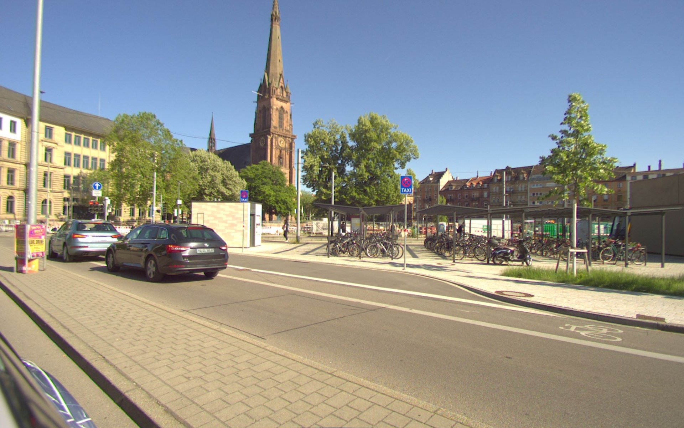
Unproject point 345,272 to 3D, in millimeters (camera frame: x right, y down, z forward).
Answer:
(285, 1934, 11905)

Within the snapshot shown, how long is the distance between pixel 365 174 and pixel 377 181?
11703 mm

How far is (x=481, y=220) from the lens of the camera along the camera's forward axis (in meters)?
46.5

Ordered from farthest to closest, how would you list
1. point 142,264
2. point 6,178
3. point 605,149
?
point 6,178
point 605,149
point 142,264

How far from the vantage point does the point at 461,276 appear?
36.4ft

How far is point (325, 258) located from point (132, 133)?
58.6 m

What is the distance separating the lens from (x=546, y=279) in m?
10.9

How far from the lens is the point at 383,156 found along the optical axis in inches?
2375

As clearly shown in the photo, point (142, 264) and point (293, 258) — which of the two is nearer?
point (142, 264)

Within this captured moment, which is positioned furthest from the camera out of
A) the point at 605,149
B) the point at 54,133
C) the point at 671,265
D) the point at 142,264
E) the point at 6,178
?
the point at 54,133

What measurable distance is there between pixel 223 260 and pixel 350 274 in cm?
396

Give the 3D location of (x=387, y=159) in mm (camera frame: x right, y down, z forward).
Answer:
(8637, -8675, 60191)

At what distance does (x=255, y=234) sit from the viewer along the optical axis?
23563 mm

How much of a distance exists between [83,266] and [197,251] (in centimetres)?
629

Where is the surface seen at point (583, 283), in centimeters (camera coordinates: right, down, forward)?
(706, 197, 1017)

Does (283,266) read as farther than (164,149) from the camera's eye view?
No

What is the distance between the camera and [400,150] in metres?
58.9

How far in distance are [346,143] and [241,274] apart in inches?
2238

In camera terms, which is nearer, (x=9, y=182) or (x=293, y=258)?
(x=293, y=258)

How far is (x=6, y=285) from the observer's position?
785cm

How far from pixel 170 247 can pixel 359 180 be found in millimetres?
50960

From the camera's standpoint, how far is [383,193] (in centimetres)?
5733

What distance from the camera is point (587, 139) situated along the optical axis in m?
10.8
